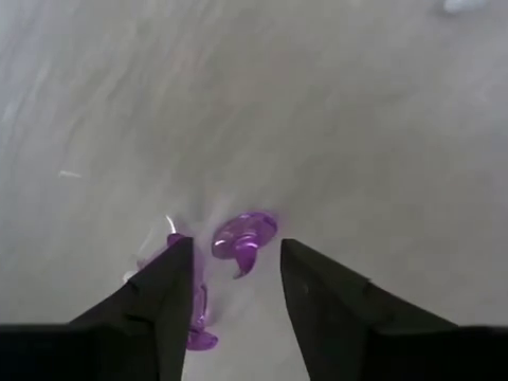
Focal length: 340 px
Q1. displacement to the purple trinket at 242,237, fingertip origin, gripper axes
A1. Right 0.2 cm, then up 0.0 cm, then forward 1.1 cm.

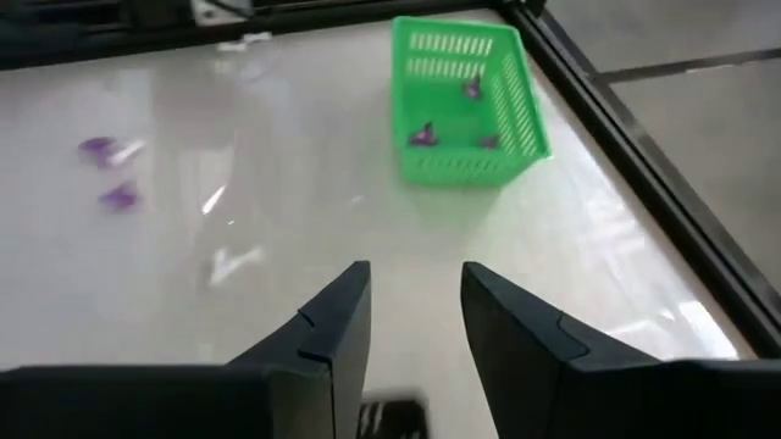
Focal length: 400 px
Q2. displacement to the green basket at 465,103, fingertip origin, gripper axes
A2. Right 6.2 cm, then up 2.4 cm, then forward 29.6 cm.

